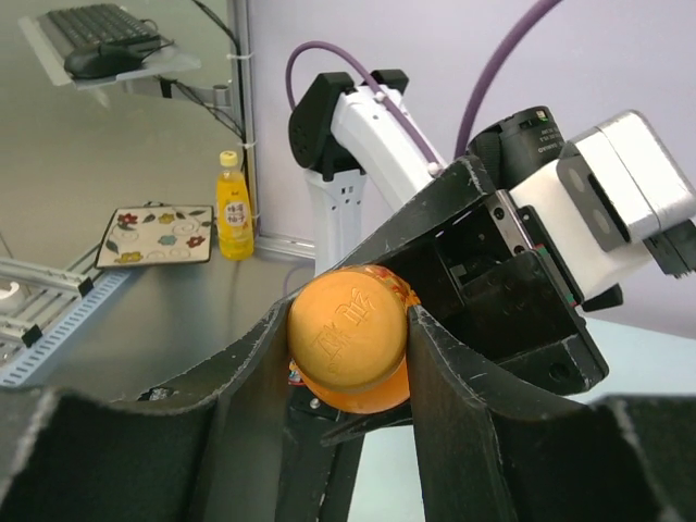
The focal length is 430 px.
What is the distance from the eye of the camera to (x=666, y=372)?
2.426 feet

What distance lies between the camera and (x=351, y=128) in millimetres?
398

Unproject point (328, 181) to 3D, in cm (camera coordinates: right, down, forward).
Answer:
(-2.7, -9.3, 48.1)

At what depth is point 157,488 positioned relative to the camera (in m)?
0.05

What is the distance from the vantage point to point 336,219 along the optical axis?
1.685ft

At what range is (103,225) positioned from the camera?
95.2cm

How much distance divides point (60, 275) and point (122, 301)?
13.0cm

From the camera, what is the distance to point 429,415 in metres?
0.10

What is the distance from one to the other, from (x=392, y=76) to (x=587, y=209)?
0.30m

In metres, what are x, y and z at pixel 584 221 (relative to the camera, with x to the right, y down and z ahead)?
(0.098, -0.018, 0.178)

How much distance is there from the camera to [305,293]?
137 millimetres

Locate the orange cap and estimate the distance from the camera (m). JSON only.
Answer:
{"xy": [348, 335], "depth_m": 0.131}

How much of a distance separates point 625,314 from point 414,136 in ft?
2.49

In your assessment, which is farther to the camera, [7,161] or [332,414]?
[7,161]

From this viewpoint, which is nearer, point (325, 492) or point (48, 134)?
point (325, 492)

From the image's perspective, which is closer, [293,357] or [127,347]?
[293,357]

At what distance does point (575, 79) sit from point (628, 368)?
49.7cm

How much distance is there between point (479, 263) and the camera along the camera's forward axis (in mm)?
195
